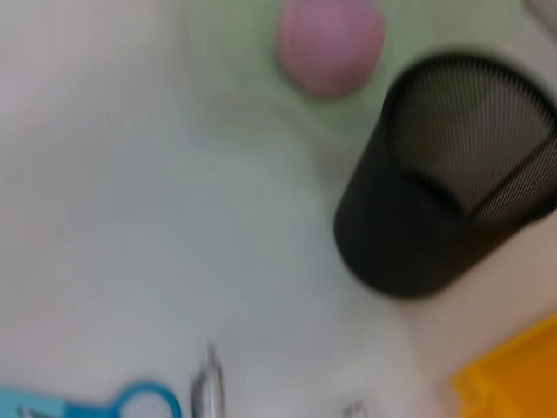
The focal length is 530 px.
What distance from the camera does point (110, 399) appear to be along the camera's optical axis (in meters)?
0.256

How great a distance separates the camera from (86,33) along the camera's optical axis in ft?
1.105

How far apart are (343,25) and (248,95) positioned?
73 mm

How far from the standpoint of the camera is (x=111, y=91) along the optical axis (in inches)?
12.71

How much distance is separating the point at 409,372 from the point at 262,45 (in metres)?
0.218

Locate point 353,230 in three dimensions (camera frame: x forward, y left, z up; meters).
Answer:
(0.266, -0.035, -0.010)

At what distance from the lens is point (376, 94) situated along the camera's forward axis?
1.137 feet

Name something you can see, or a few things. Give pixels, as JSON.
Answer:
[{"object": "black mesh pen holder", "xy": [445, 187]}]

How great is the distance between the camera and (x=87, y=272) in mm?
280

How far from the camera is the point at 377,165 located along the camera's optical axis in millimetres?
219

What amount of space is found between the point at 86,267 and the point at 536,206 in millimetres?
218

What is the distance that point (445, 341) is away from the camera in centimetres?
28.8

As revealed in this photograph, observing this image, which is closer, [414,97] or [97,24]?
[414,97]

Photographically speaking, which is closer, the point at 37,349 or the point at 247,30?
the point at 37,349

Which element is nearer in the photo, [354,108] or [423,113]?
[423,113]

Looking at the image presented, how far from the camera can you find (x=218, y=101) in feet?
1.081

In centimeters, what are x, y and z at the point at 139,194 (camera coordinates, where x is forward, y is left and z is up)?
(30.0, 8.2, 0.9)
